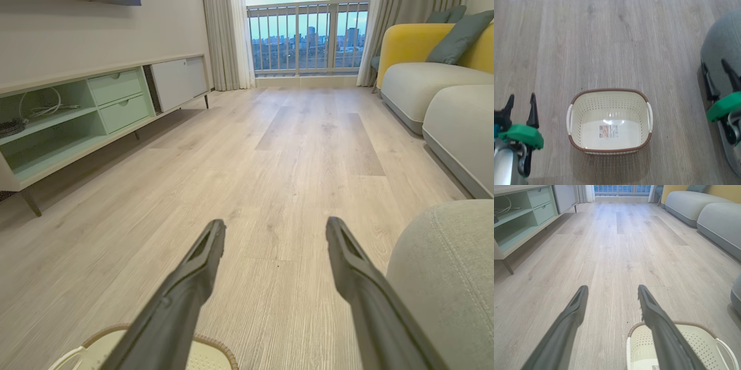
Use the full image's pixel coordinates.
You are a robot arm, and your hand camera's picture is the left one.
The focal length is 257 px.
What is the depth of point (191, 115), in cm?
252.8
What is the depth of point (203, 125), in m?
2.211
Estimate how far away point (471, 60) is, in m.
2.052
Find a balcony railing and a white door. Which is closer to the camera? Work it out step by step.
Balcony railing: pixel (305, 47), depth ≈ 363.6 cm
White door: pixel (179, 83), depth ≈ 209.5 cm
Compare the depths: 209.5 < 363.6
Answer: white door
